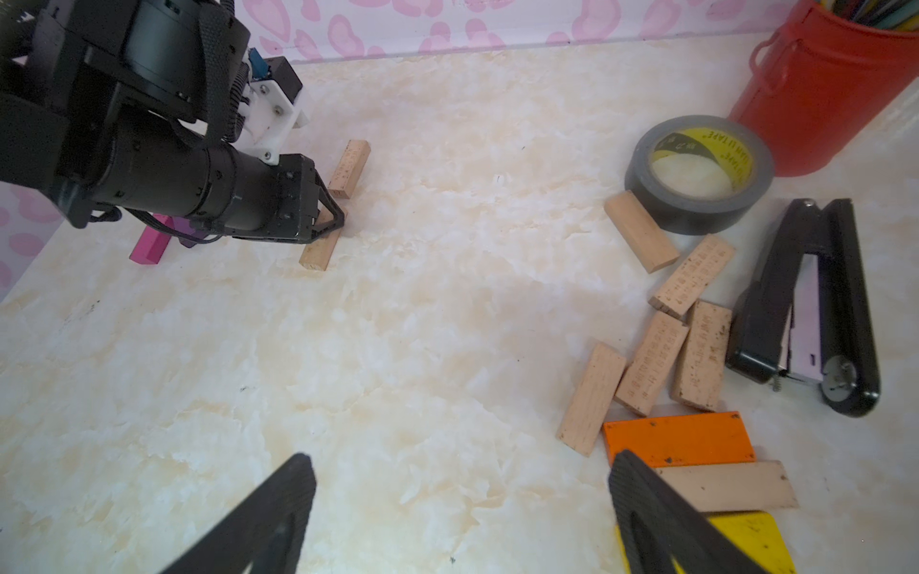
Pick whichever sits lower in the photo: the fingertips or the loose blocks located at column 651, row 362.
the fingertips

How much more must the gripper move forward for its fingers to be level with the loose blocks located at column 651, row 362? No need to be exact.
14 centimetres

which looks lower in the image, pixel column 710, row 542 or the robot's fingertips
pixel column 710, row 542

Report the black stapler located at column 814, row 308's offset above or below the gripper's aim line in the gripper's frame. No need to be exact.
down 3 centimetres

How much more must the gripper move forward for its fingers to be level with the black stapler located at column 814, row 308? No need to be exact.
14 centimetres

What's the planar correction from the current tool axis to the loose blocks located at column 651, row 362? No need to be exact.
right 15 centimetres; down 7 centimetres

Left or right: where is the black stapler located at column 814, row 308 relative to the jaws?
right

